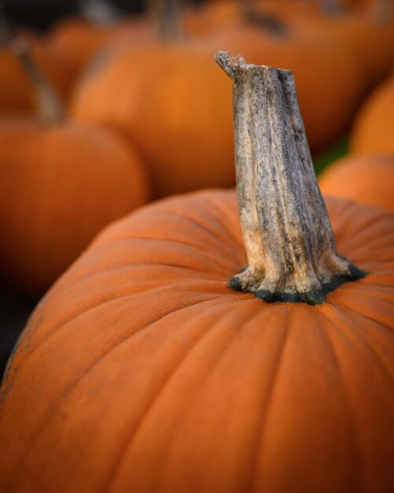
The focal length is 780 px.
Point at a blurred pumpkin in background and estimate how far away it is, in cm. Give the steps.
Pixel: (91, 38)
Endpoints: (50, 46), (149, 26)
Apparent size = √((149 - 50)² + (46 - 26)²) = 101 px
Real size ≈ 19.0 cm
Depth = focal length · real size / apparent size = 780 · 19.0 / 101 = 146.7 cm
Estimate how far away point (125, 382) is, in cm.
54.6
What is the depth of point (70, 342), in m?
0.576
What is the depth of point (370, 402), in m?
0.535
